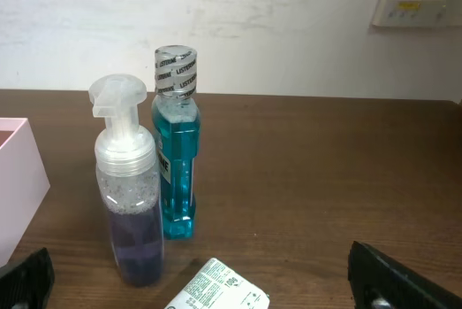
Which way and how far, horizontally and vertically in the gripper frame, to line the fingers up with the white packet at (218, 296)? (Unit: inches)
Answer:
Move the gripper 0.8 inches right and 4.2 inches down.
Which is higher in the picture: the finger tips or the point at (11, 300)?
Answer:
The finger tips are higher in the picture.
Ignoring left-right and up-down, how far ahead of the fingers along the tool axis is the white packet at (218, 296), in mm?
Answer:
Roughly 76 millimetres ahead of the tips.
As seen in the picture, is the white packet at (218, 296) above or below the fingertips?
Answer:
In the picture, the white packet at (218, 296) is below the fingertips.
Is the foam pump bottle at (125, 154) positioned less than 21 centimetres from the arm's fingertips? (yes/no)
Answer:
Yes.
